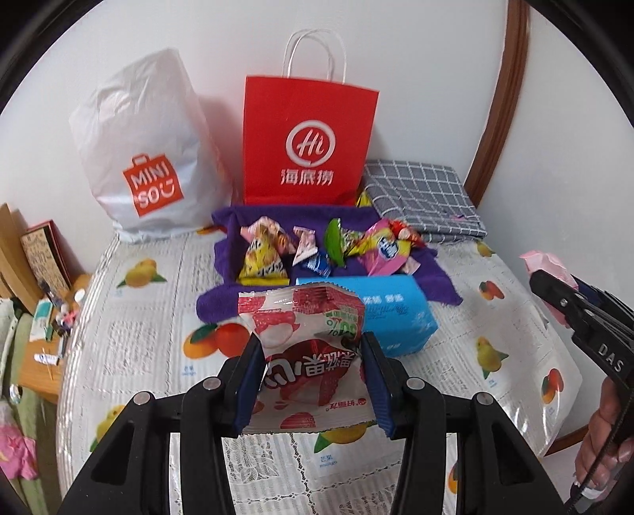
the blue tissue pack @ [396, 317] distance from the red-and-white packet @ [309, 357]: 0.18m
depth at the purple cloth @ [436, 273]: 0.35m
foreground pick, the surface at [390, 207] vs the surface at [320, 386]: The surface at [320, 386]
nearer of the red-and-white packet @ [309, 357] and the red paper bag @ [309, 139]: The red-and-white packet
